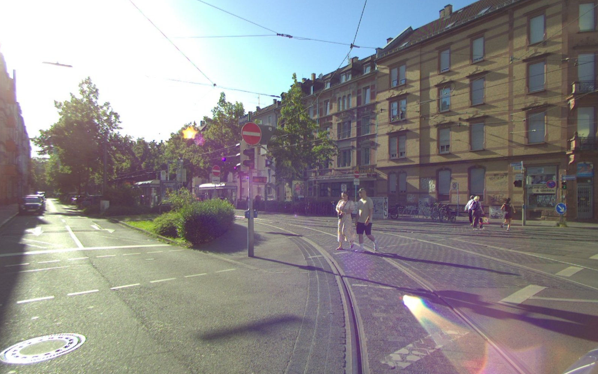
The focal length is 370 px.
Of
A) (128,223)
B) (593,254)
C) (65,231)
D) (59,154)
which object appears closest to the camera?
(593,254)

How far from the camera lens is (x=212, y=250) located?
31.8 ft

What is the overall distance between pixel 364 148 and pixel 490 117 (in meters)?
14.7

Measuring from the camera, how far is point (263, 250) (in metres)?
9.69

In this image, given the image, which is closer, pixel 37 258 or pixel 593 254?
pixel 37 258

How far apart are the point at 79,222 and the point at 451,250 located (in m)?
17.7

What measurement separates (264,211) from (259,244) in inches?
784

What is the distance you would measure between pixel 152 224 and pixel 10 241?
6242mm

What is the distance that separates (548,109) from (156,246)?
30440 mm

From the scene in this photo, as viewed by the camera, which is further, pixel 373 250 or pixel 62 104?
pixel 62 104

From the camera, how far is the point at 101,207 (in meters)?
30.5

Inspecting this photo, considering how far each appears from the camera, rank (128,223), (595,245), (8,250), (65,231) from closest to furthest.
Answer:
(8,250)
(595,245)
(65,231)
(128,223)

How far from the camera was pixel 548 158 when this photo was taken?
29259 millimetres

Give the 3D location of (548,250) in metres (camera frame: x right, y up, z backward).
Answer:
(6.67, -1.66, -10.52)

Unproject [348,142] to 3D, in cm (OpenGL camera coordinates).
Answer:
(596, 519, -4652)

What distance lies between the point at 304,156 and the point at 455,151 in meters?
15.3

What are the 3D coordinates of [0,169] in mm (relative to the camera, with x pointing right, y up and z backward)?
(-34976, 1941, -41191)

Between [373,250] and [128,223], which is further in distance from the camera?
[128,223]

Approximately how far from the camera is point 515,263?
8.45 metres

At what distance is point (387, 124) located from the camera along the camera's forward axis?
41697mm

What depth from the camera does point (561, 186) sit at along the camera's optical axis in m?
28.6

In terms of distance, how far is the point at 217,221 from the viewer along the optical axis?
1352 centimetres

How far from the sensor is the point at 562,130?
93.8 feet
